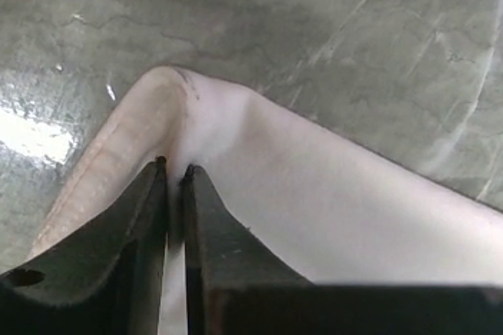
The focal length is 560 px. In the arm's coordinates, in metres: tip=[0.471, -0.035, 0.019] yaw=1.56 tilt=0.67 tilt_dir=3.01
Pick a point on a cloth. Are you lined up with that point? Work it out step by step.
Cloth: pixel (343, 206)
Spot straight below the gripper: (174, 175)
Error right in the image ≈ 0.047 m
Error up in the image ≈ -0.010 m
Image right, in the arm's axes = (cos(yaw), sin(yaw)) = (cos(1.56), sin(1.56)) = (0.011, 1.000)
Image up, in the arm's axes = (-sin(yaw), cos(yaw)) = (-1.000, 0.011)
Move = error right · image right + error up · image up = 0.047 · (0.011, 1.000) + (-0.010) · (-1.000, 0.011) = (0.011, 0.047) m
New position = tip + move = (0.471, -0.035) + (0.011, 0.047) = (0.482, 0.012) m
Length of the move = √(0.011² + 0.047²) = 0.048 m
Lined up (within 0.02 m)? 0.048 ≥ 0.02, so no
